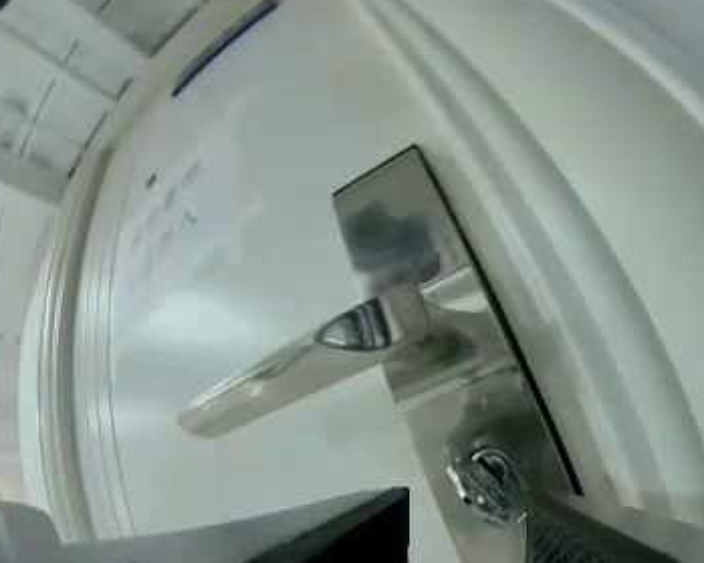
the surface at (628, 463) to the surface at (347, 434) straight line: 14.6 cm
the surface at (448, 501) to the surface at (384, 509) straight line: 5.9 cm
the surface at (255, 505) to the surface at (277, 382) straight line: 15.2 cm
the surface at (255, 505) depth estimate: 19.5 cm
